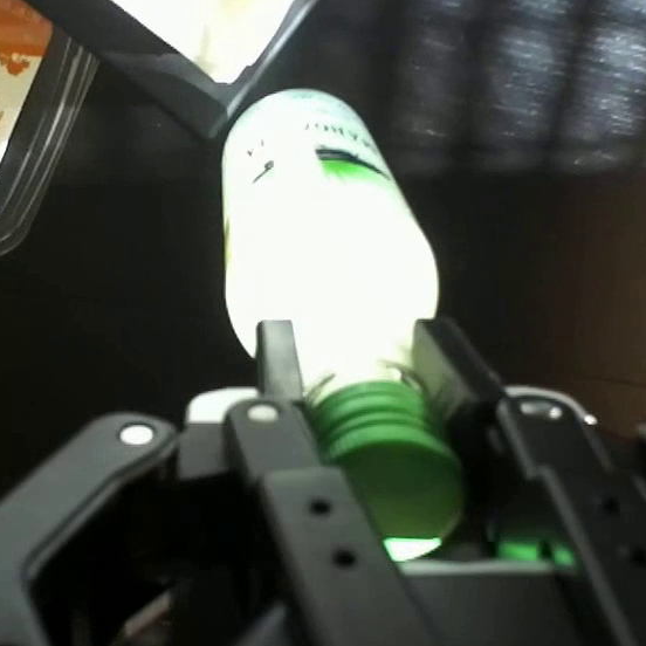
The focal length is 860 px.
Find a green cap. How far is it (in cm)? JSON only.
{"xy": [372, 426], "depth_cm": 13.7}
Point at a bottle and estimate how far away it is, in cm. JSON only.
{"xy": [331, 268], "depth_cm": 18.0}
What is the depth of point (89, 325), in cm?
38.7
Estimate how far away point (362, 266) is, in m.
0.180
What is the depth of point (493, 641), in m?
0.086
